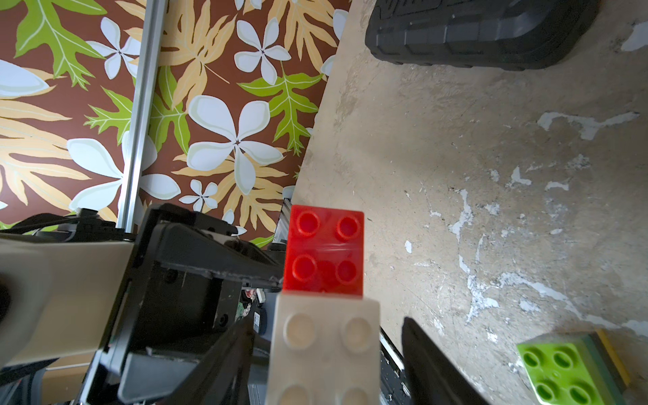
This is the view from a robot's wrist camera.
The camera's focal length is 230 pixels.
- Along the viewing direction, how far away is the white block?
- around 6.4 centimetres
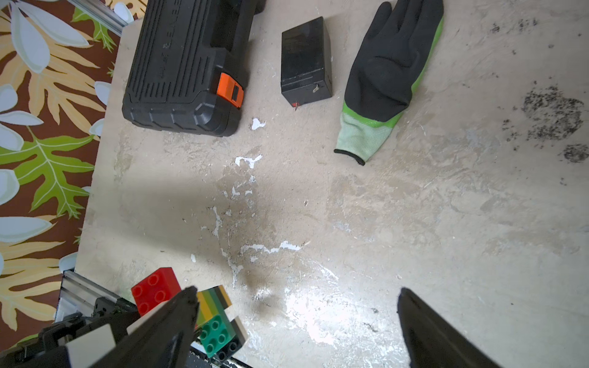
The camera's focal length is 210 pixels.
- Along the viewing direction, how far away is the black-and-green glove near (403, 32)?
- around 27.9 centimetres
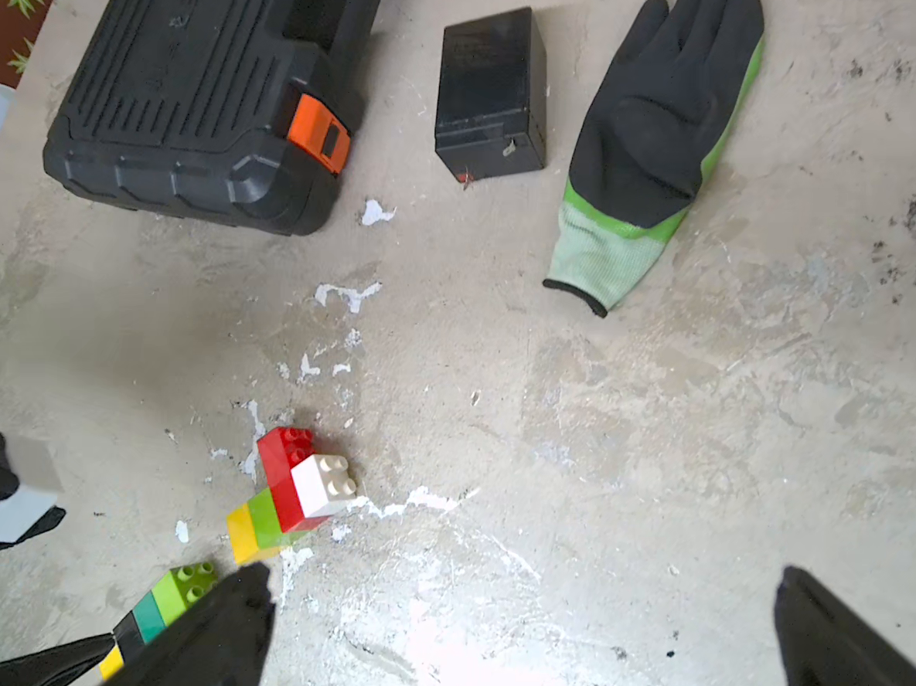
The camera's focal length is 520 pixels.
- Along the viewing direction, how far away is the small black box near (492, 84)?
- around 36.2 centimetres
